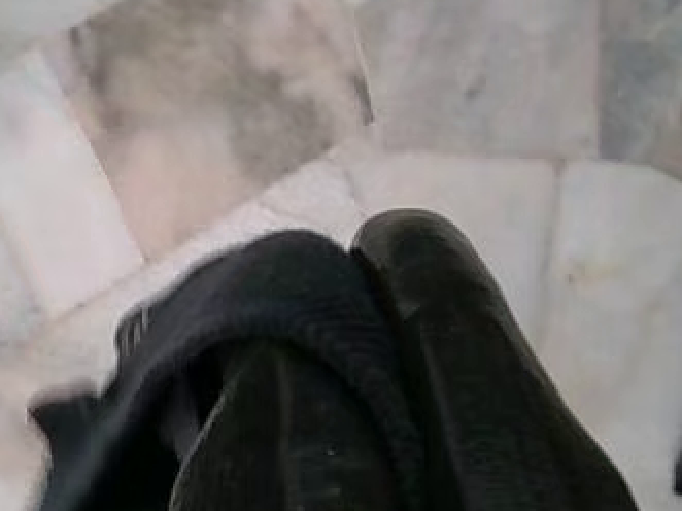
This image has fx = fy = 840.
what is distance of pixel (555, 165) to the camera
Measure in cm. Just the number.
92.8
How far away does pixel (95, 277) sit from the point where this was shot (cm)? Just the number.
81.1
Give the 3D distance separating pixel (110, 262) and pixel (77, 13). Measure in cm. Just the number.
32.9
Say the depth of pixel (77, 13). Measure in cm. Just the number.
96.0
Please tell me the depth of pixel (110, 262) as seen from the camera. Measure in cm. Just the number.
81.9
